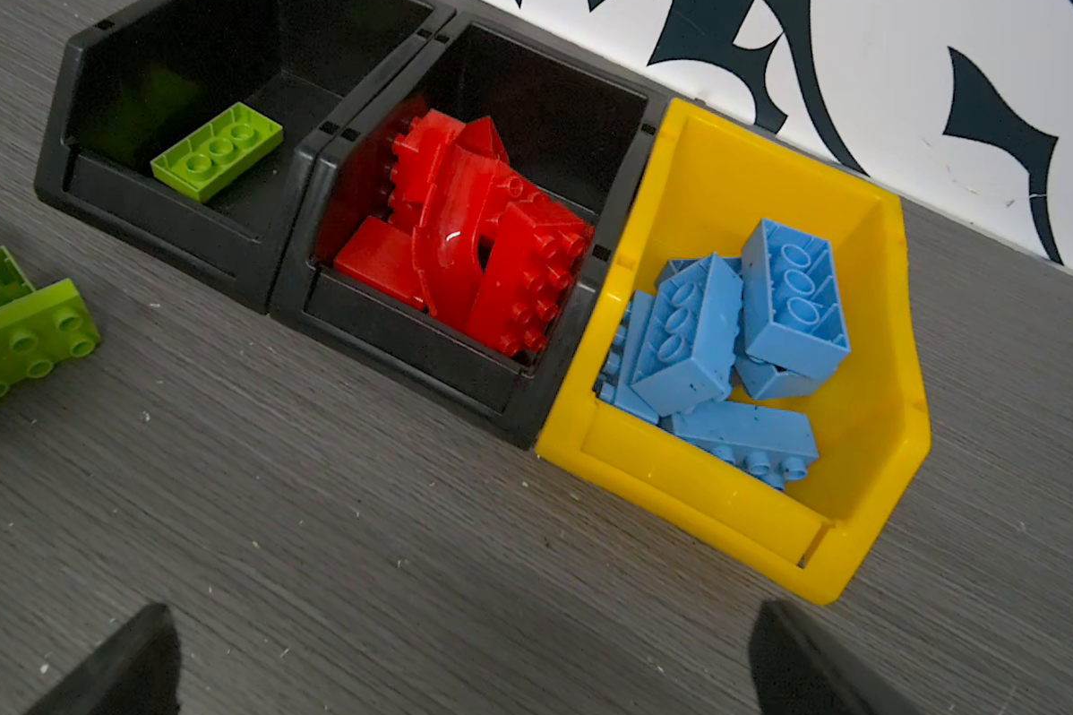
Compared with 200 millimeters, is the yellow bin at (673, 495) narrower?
Yes.
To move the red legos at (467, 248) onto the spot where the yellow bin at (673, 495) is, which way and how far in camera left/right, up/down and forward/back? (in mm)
76 millimeters to the right, 86 millimeters down and 37 millimeters back.
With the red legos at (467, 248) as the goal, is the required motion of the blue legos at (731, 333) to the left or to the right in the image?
Left.
